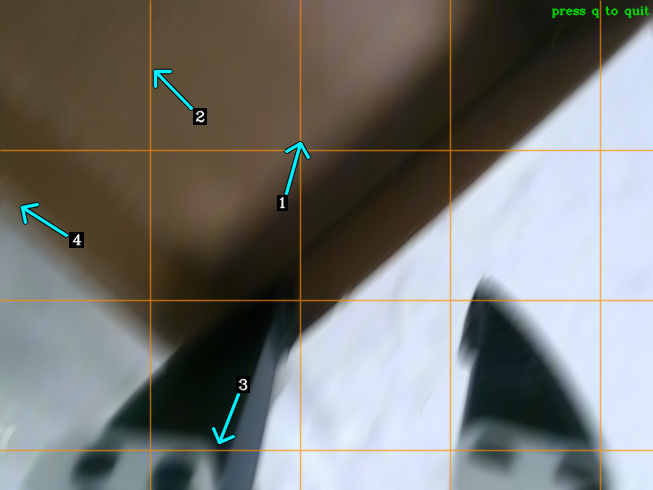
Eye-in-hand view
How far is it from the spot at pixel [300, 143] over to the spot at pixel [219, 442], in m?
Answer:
About 0.105 meters
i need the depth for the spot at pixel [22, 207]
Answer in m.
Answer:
About 0.111 meters
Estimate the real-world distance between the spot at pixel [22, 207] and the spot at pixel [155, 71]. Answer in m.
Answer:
About 0.064 meters
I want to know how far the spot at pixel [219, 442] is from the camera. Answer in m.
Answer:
About 0.081 meters
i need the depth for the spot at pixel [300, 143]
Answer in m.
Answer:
About 0.160 meters
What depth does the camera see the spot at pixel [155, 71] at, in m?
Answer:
About 0.152 meters
